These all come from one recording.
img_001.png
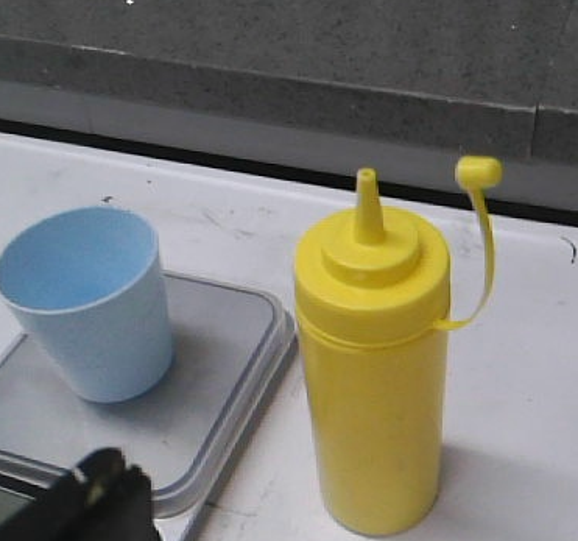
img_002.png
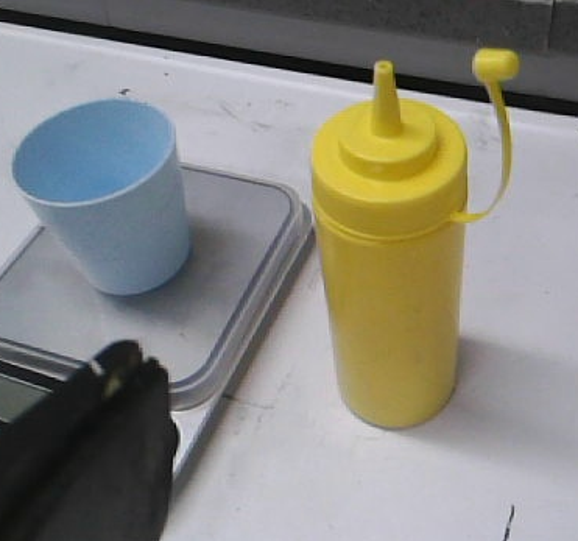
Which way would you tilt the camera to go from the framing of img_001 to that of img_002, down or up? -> down
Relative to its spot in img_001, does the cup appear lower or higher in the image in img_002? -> higher
